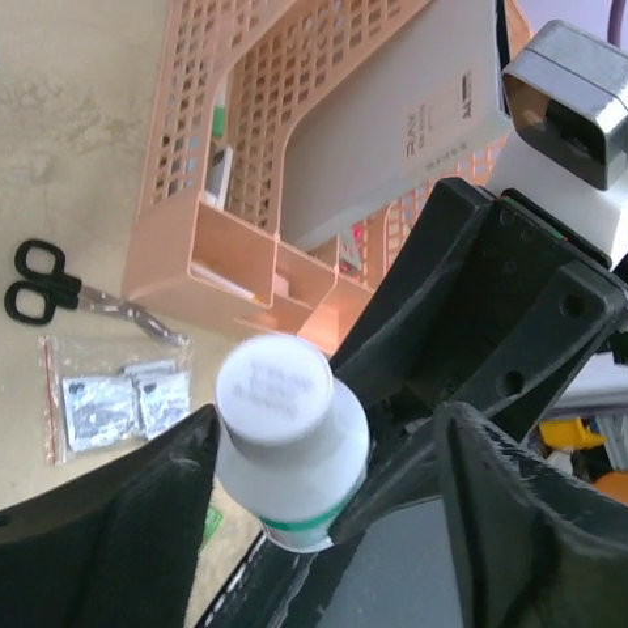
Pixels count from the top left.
### Tell me if the cap would slide into a 10 mm opening without touching the sides. Return a boolean.
False

